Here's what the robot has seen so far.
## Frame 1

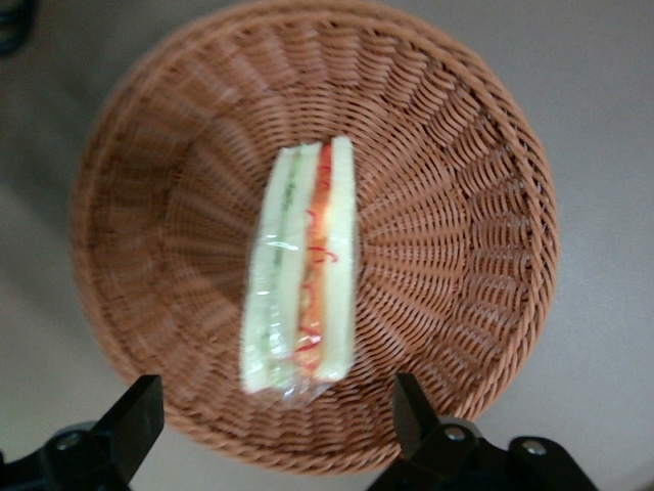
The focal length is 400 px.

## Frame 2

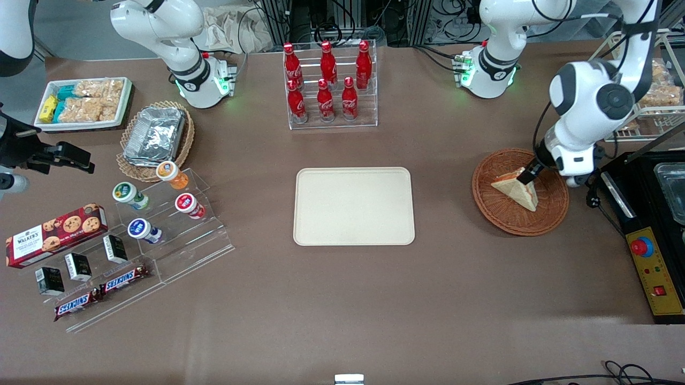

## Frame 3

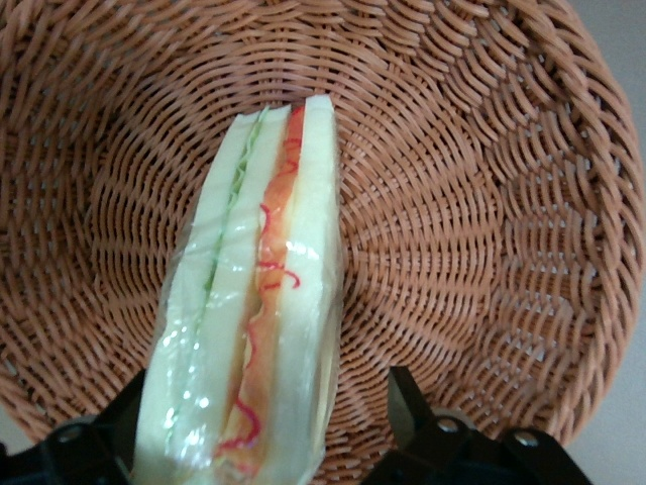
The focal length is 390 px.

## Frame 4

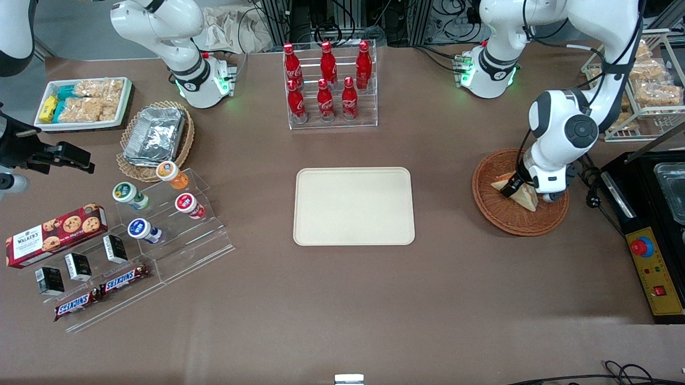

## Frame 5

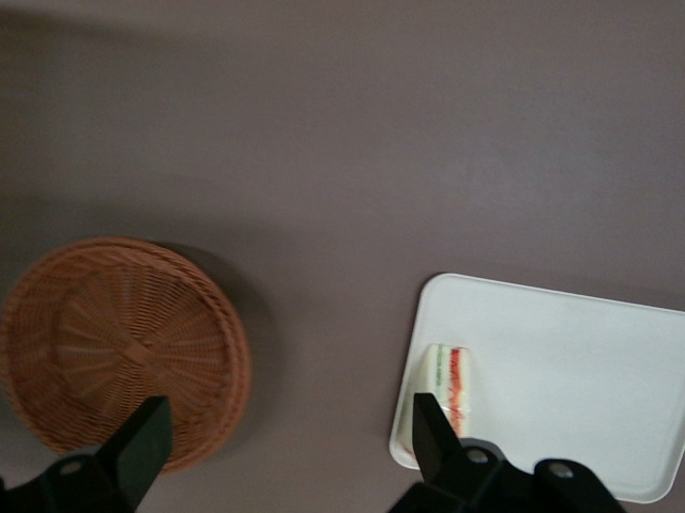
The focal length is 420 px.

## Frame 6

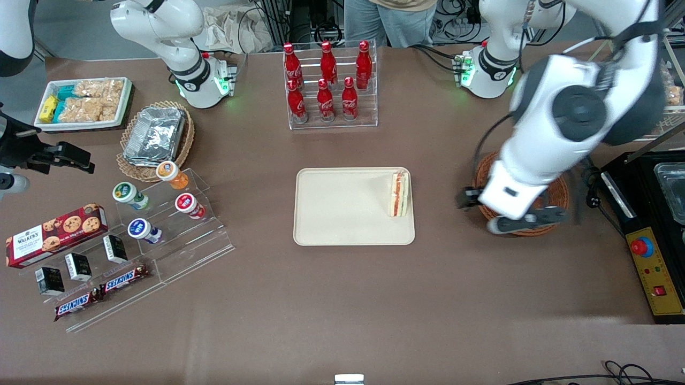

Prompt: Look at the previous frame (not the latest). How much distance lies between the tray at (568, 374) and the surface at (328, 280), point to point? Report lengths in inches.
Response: ~12.9 inches

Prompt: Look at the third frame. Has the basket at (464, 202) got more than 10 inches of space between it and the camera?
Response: nope

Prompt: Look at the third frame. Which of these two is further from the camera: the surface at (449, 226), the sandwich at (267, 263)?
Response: It's the surface at (449, 226).

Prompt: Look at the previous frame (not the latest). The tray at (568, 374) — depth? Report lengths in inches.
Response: Close to 20.6 inches.

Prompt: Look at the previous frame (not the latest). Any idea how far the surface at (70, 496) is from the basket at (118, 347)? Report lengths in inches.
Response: It comes to 19.1 inches.

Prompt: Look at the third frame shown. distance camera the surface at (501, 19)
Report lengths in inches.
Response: Looks like 5.6 inches.

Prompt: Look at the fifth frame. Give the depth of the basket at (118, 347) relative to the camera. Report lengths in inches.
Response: I'd say 20.2 inches.

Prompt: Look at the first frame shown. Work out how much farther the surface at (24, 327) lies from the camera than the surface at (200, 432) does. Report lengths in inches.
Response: Approximately 2.1 inches.

